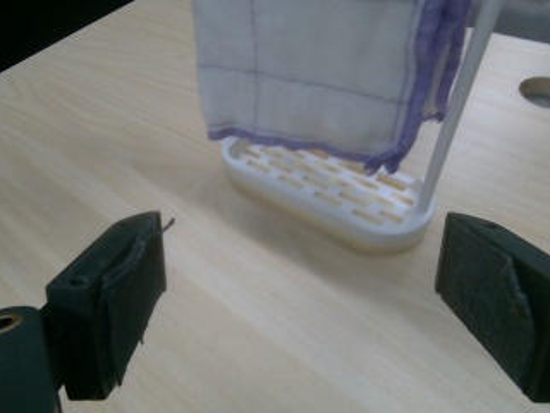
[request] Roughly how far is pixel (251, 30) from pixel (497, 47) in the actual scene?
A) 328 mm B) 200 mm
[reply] A) 328 mm
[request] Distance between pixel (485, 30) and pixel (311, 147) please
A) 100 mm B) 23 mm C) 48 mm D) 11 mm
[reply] A) 100 mm
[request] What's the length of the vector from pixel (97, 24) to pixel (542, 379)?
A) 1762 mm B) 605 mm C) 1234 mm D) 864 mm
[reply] B) 605 mm
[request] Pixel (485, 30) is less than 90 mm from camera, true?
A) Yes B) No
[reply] B) No
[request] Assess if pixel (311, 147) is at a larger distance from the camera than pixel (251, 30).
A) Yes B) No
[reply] A) Yes
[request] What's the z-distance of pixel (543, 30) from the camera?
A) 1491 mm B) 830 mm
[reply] A) 1491 mm
